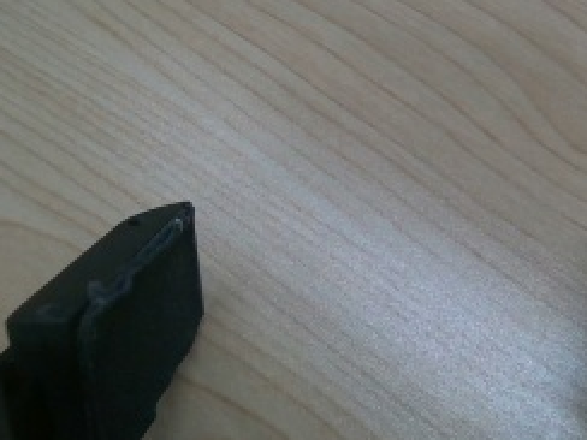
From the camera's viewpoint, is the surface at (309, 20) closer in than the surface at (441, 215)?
No.

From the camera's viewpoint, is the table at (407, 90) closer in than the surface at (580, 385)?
No.

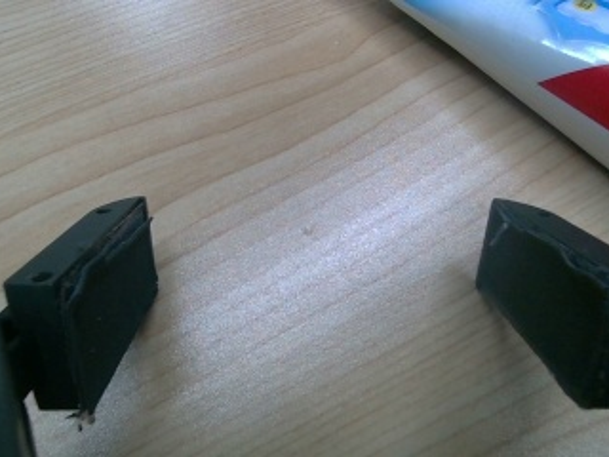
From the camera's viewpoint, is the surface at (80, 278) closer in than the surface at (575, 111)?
Yes.

